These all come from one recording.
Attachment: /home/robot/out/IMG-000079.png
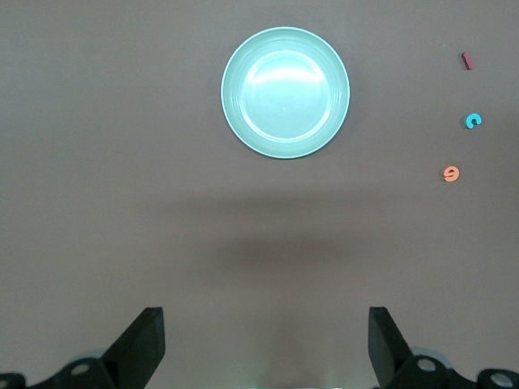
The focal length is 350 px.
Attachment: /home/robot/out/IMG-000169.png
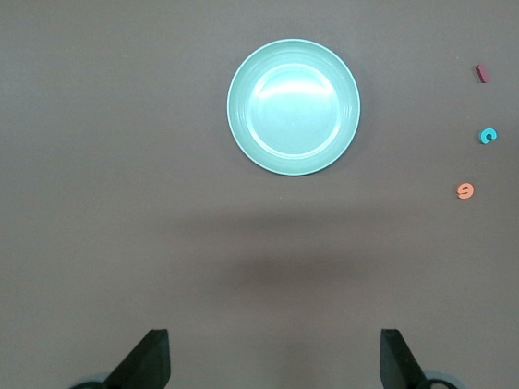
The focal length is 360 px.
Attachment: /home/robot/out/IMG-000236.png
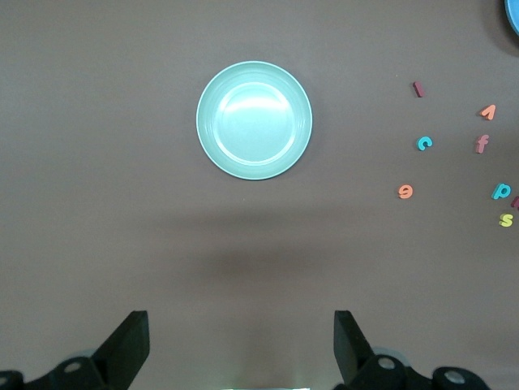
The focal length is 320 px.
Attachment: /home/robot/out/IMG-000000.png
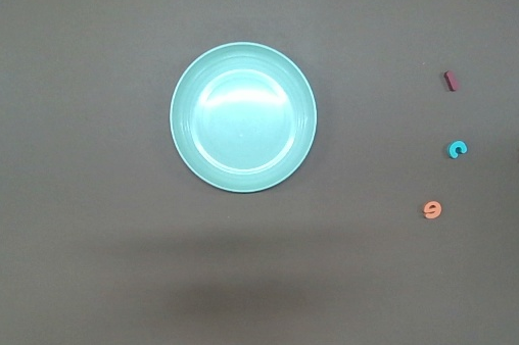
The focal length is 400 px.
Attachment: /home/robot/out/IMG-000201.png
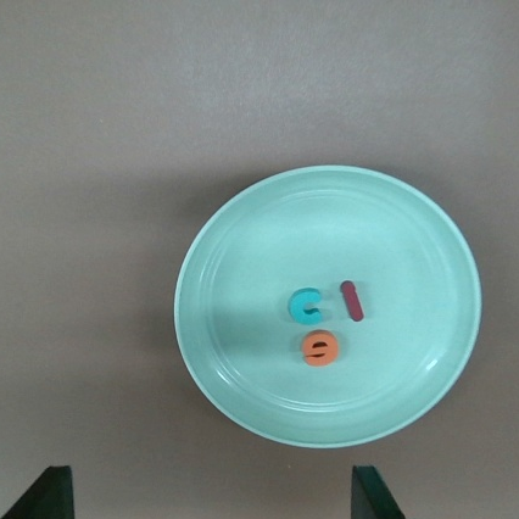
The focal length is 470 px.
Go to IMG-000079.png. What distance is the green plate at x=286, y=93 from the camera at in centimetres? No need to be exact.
55 centimetres
